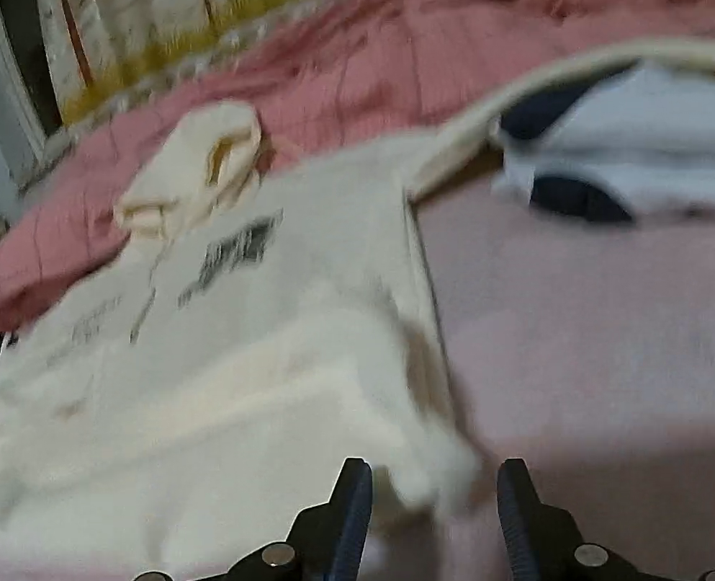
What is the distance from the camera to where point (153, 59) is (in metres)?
1.08

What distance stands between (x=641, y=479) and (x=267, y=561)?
11.3cm

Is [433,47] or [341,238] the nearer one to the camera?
[341,238]

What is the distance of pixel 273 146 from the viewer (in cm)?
61.1

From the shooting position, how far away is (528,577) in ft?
0.22

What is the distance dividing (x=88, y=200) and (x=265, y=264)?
0.54 meters

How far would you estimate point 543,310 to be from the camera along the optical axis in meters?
0.20

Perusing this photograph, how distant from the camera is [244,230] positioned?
1.625 feet

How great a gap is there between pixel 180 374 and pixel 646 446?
0.27 meters

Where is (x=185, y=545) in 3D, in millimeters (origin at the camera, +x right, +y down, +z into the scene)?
(-73, 96, 145)

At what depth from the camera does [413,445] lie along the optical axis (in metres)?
0.14

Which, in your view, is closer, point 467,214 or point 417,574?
point 417,574

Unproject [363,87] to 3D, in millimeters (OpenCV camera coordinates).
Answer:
(-2, -275, 557)

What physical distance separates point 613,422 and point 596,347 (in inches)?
1.63

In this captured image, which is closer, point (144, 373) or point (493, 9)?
point (144, 373)

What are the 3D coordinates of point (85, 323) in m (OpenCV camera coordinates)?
(-0.361, 0.028, 0.502)

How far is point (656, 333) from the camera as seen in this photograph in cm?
15.5

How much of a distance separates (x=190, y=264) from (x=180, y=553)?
15.41 inches

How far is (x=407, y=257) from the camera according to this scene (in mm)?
272

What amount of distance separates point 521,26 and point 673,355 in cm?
61.2

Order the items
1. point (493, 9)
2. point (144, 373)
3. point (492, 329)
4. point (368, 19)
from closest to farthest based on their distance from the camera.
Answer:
point (492, 329)
point (144, 373)
point (493, 9)
point (368, 19)

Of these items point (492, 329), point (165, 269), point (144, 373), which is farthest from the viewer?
point (165, 269)

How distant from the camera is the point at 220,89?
0.80 metres
